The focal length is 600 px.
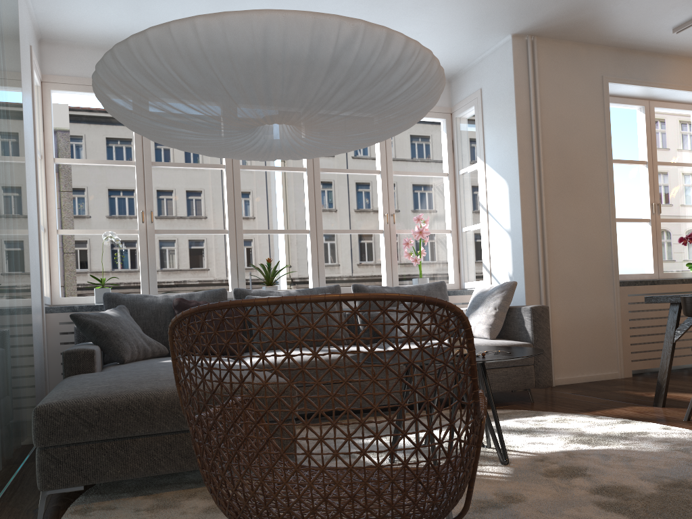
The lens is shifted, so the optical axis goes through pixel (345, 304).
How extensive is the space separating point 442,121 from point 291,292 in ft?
104

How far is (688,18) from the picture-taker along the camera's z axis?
4.58 meters

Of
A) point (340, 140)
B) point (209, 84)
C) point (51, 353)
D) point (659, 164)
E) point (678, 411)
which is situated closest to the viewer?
point (209, 84)

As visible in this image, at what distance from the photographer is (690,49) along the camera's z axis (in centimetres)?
517

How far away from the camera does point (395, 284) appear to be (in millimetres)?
5346

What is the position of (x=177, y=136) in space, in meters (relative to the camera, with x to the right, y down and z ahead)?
(-0.72, -0.72, 2.55)

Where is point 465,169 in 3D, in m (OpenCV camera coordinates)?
(1.08, -1.22, 5.43)

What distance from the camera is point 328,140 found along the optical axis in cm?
267

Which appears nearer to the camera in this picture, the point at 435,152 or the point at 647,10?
the point at 647,10

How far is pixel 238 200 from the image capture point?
16.0 ft

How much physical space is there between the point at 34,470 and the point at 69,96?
1198 inches

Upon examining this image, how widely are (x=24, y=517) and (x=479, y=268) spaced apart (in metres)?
49.4

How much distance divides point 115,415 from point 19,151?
6.44 ft

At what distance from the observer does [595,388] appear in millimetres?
4490

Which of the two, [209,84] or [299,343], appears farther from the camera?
[209,84]

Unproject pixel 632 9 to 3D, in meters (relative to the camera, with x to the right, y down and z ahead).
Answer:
(2.11, -2.17, 4.40)

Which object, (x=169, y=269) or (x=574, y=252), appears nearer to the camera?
(x=574, y=252)

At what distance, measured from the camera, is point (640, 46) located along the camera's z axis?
16.6 feet

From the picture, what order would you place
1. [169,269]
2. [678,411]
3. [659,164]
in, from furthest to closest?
1. [169,269]
2. [659,164]
3. [678,411]

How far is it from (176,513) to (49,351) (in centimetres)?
250

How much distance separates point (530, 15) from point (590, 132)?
44.1 inches

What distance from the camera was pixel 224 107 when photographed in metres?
2.22

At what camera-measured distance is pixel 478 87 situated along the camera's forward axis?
17.0ft
